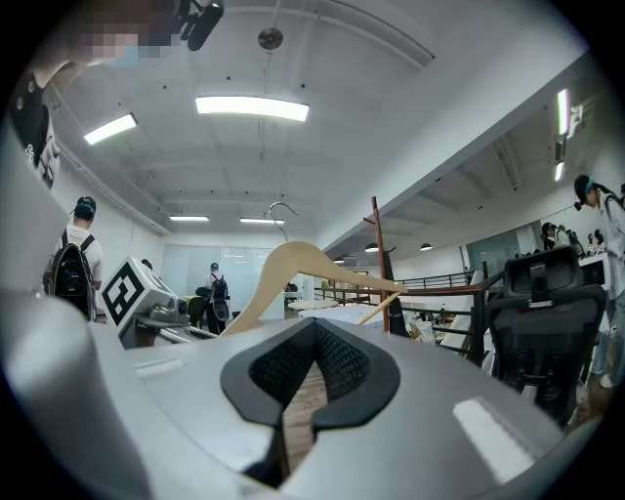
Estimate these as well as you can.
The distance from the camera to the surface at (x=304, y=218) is 17.5 ft.
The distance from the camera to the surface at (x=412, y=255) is 20.0 ft.
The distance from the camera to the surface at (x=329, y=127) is 7.1 ft.
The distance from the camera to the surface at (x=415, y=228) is 18.4 ft.
